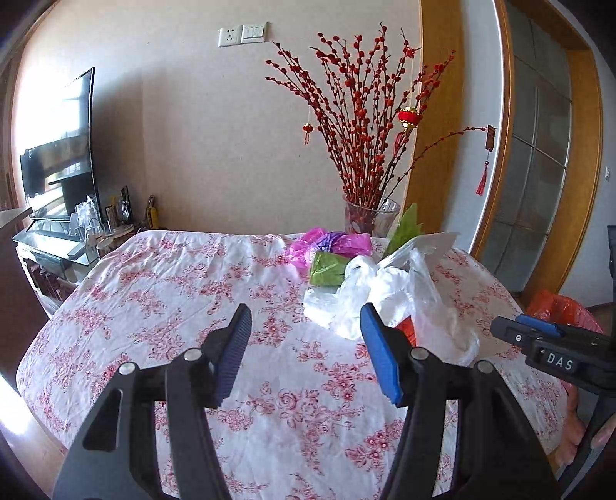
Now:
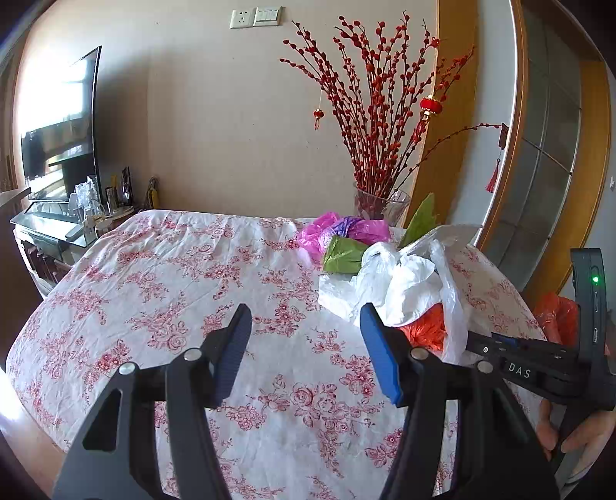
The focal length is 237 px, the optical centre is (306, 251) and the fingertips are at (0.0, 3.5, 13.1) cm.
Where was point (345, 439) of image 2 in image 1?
[326, 440]
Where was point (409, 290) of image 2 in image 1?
[385, 300]
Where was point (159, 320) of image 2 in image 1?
[158, 334]
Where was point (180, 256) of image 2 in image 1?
[177, 275]
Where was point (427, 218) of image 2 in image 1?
[411, 228]
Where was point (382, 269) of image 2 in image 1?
[361, 281]
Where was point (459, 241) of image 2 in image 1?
[440, 248]
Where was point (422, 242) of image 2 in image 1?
[401, 253]
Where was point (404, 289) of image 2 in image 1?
[380, 299]
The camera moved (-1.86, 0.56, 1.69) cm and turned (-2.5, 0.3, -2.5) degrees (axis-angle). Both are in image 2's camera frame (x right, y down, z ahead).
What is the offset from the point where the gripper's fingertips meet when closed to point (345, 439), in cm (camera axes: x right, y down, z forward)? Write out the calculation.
In image 1: (326, 440)
Lens distortion: too large to triangulate
Depth: about 12.3 cm
Right of the camera: about 2.7 cm
Down from the camera: about 12.9 cm
From the fingertips = (right, down, depth) - fingertips = (2.7, 12.9, 12.3) - (0.0, 3.5, 13.1) = (2.7, 9.4, -0.8) cm
Between the fingers? no
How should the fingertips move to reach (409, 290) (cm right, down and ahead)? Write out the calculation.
In image 1: (385, 300)
Lens distortion: too large to triangulate
Depth: about 17.6 cm
Right of the camera: about 8.3 cm
Down from the camera: about 3.1 cm
From the fingertips = (right, down, depth) - fingertips = (8.3, 3.1, 17.6) - (0.0, 3.5, 13.1) = (8.3, -0.4, 4.5) cm
Between the fingers? no
